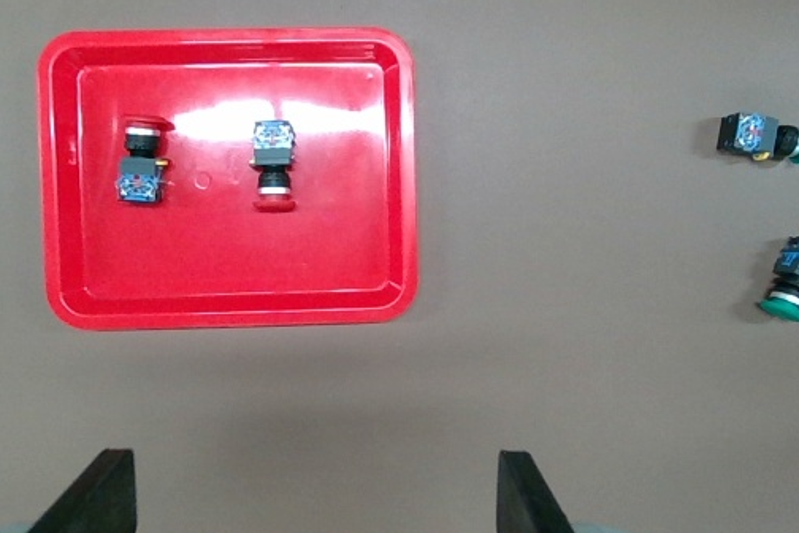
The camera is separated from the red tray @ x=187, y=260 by 57.3 centimeters.
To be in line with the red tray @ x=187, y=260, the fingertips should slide 14.8 centimeters left.
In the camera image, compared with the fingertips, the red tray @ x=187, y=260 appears higher.
